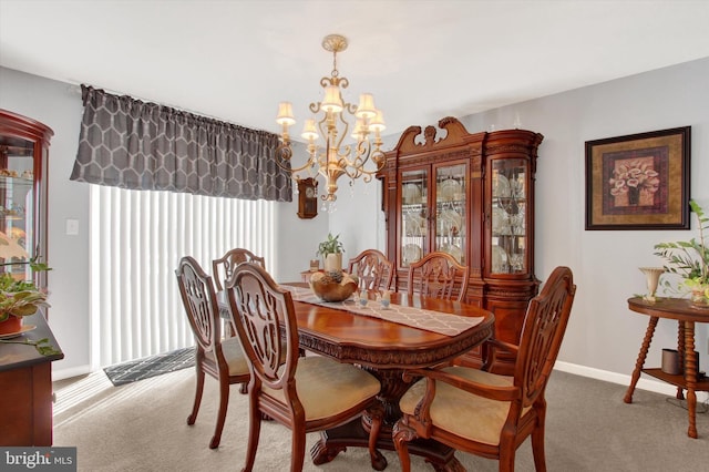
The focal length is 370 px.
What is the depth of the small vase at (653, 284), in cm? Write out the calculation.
Opposite edges: (649, 267), (655, 301)
Physical size ~ 23.7 cm
Size in pixels = sqrt((655 - 649)**2 + (301 - 267)**2) = 35 px
Distance from the camera = focal length * physical size / size in pixels = 370 * 23.7 / 35 = 250.5 cm
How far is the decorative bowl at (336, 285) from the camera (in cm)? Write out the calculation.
Opposite edges: (309, 285), (357, 288)
Physical size ~ 29.2 cm
Size in pixels = sqrt((357 - 309)**2 + (288 - 285)**2) = 48 px
Distance from the camera = focal length * physical size / size in pixels = 370 * 29.2 / 48 = 225.1 cm
